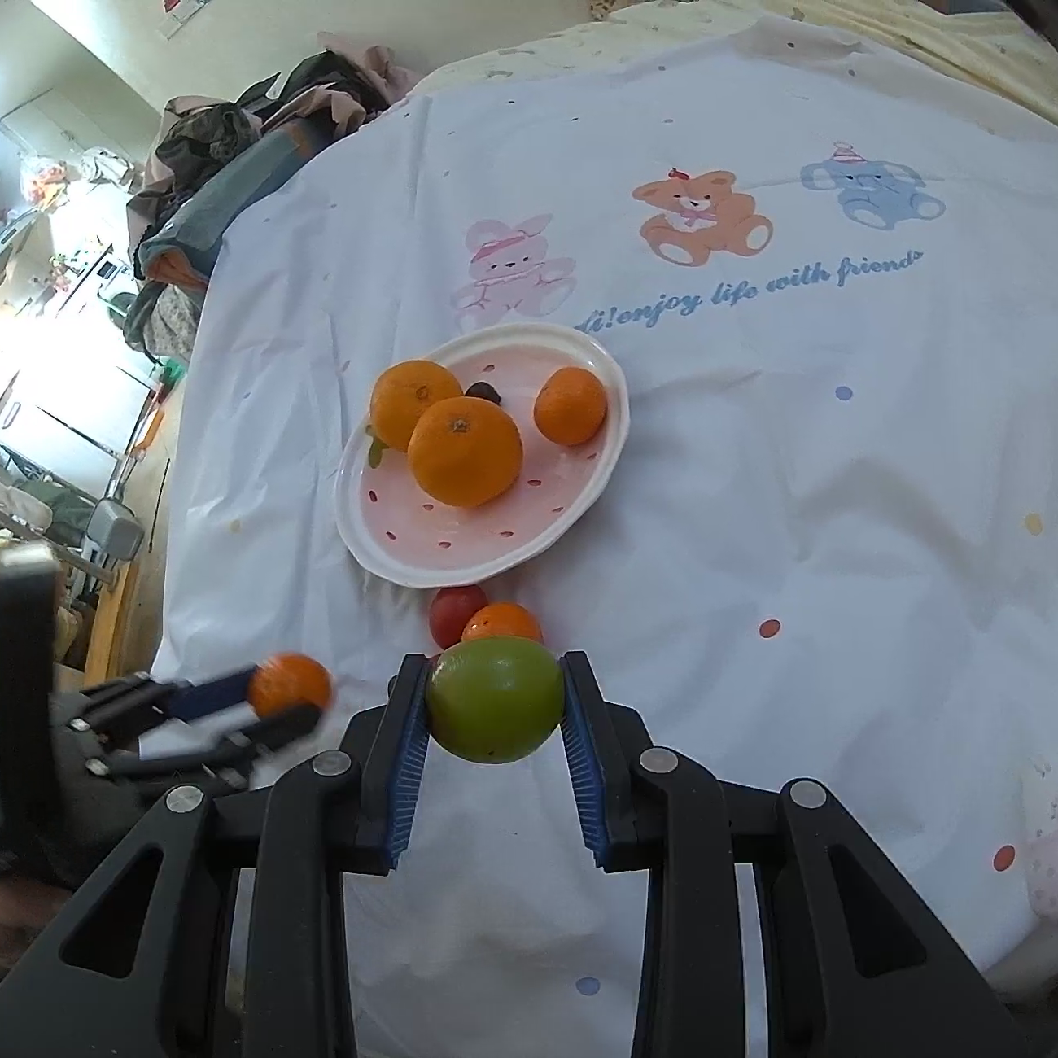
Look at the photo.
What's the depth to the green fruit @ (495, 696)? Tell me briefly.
Somewhere near 100 mm.
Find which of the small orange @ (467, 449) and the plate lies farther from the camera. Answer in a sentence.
The plate is more distant.
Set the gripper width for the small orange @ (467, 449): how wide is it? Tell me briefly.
Best guess: 62 mm.
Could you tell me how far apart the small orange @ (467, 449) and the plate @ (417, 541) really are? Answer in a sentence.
I'd say 71 mm.
